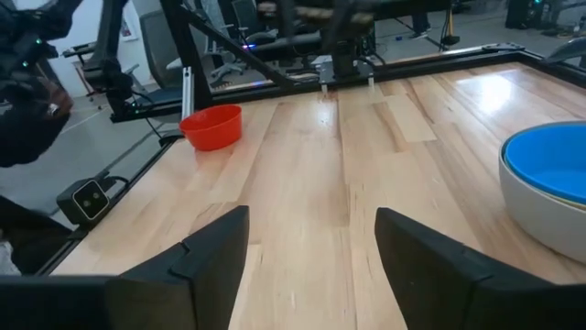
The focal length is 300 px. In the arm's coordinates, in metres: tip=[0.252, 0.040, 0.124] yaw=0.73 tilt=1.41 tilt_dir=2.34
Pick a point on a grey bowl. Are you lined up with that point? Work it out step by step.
Grey bowl: pixel (536, 215)
Spot straight below the gripper: below the image
Gap right in the image ≈ 0.163 m
Gap up in the image ≈ 0.097 m
Image right, in the arm's axes = (cos(yaw), sin(yaw)) = (cos(0.73), sin(0.73)) = (0.745, 0.667)
Image up, in the arm's axes = (-sin(yaw), cos(yaw)) = (-0.667, 0.745)
Move = gap right × image right + gap up × image up = 0.163 × (0.745, 0.667) + 0.097 × (-0.667, 0.745) = (0.057, 0.181) m
Target = tip + move = (0.252, 0.040) + (0.057, 0.181) = (0.309, 0.221) m
Distance to move = √(0.057² + 0.181²) = 0.190 m
Lined up (within 0.02 m)? 0.190 ≥ 0.02, so no
